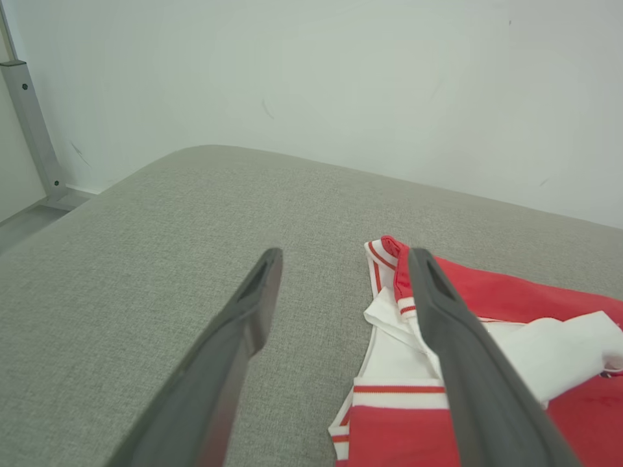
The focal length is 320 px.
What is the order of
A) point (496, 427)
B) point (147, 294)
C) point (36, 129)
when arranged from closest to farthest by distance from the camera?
point (496, 427) → point (147, 294) → point (36, 129)

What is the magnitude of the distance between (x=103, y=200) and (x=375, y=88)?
0.447 m

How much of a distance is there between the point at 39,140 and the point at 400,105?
0.742 meters

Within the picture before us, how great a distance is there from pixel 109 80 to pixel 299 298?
26.09 inches

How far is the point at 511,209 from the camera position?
0.401 meters

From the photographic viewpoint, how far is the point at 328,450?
170 mm

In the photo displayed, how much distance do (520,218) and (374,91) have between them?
330 mm

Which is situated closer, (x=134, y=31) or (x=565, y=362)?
(x=565, y=362)

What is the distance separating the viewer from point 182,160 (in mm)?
438

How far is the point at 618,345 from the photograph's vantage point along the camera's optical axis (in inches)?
6.69

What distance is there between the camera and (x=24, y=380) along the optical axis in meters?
0.190

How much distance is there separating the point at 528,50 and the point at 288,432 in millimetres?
617

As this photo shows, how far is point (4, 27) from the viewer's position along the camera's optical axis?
1.911 feet

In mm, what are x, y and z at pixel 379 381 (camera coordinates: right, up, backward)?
(39, -83, -177)

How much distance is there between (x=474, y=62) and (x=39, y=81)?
2.799 feet

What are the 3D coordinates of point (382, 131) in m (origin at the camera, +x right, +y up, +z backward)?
(0.134, 0.194, -0.584)

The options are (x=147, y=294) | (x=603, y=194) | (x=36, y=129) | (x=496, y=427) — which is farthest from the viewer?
(x=36, y=129)

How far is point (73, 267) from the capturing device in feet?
0.848

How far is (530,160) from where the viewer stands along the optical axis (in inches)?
21.80

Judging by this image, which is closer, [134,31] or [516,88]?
[516,88]

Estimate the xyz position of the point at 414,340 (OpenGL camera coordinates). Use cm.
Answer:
(6.6, -7.0, -20.1)

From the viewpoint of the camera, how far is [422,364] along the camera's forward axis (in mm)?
192

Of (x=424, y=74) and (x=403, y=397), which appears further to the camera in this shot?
(x=424, y=74)
